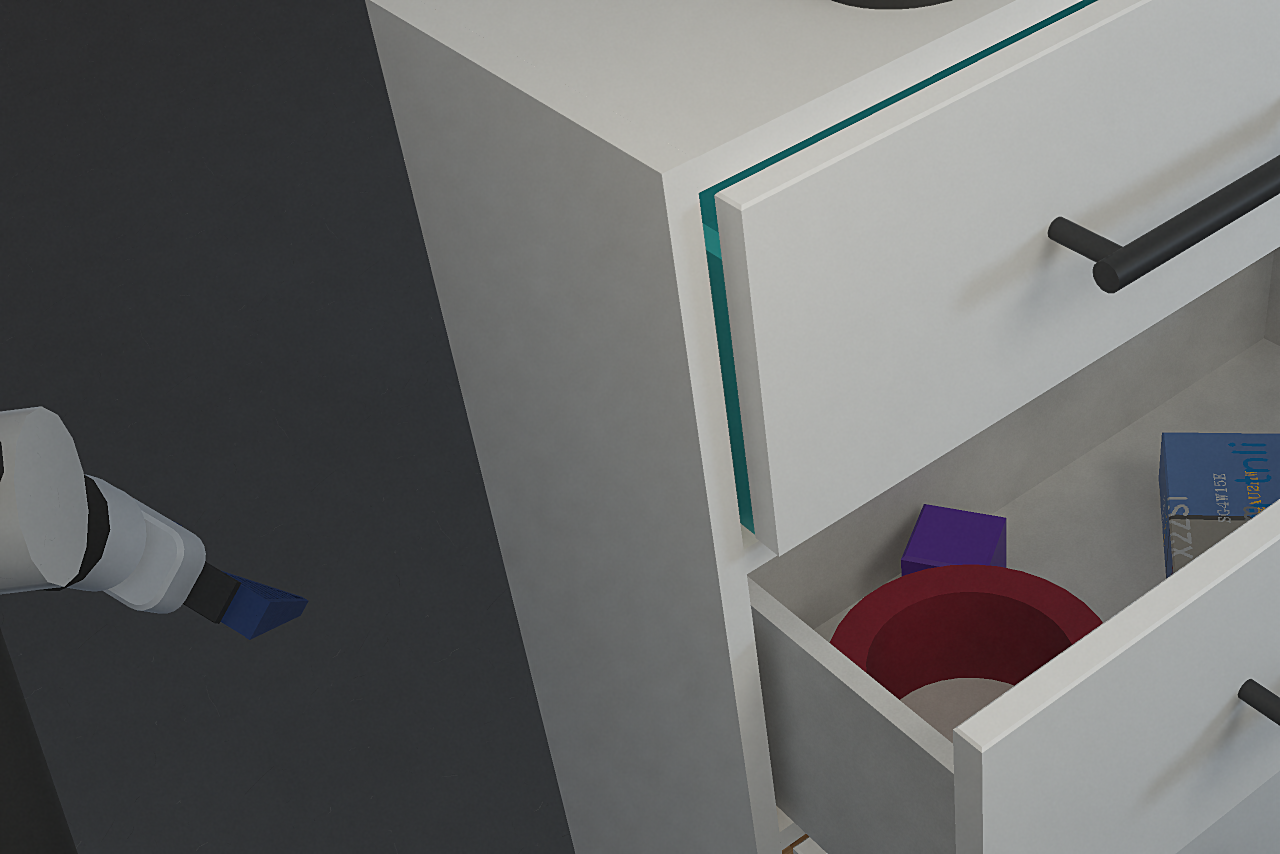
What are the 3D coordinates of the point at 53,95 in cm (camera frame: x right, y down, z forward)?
(-64.8, -36.6, 191.8)

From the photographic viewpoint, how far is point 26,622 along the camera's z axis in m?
1.25

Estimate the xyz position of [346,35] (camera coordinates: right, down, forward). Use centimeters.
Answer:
(-32.8, -43.8, 194.0)

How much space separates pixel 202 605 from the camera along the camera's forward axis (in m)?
0.83

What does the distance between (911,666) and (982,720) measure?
0.17 m

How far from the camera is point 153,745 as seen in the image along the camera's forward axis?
3.731 ft

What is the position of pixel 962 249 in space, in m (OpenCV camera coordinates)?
(0.099, -0.055, 0.534)

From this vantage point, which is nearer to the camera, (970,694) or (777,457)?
(777,457)

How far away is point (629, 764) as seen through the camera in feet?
2.37

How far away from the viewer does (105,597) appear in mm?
1257

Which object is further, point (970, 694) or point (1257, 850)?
point (1257, 850)

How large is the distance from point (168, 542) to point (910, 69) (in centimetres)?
45.6

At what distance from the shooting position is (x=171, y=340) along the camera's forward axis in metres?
1.51

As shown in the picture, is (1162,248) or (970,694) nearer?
(1162,248)

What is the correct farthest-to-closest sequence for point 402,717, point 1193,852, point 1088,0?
1. point 402,717
2. point 1193,852
3. point 1088,0

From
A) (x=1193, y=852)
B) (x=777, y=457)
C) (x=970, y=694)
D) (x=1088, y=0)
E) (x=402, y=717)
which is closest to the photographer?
(x=777, y=457)

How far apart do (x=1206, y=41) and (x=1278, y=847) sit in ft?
1.74

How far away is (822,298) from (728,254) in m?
0.04

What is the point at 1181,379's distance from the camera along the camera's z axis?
0.81m

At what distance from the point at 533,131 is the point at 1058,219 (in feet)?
0.56

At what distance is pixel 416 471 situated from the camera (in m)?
1.32

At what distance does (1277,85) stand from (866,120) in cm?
18.5

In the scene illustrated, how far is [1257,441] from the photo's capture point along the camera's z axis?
28.94 inches
